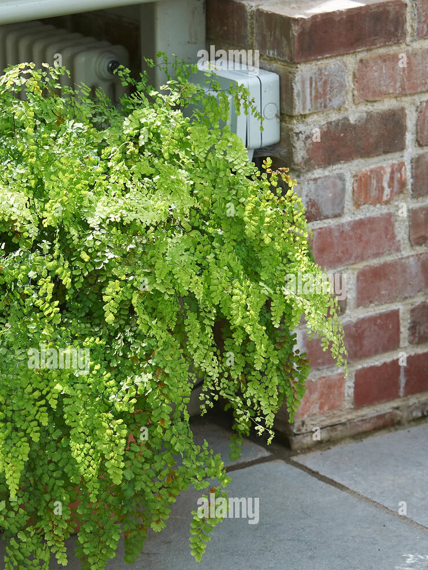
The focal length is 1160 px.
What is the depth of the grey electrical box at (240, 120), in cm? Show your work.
Edge pixels: (190, 80), (279, 80)
Actual size ~ 27.4 cm
Size in pixels = 279 - 190 = 89 px
Distance from the camera = focal length * actual size / size in pixels = 1160 * 27.4 / 89 = 357.1 cm
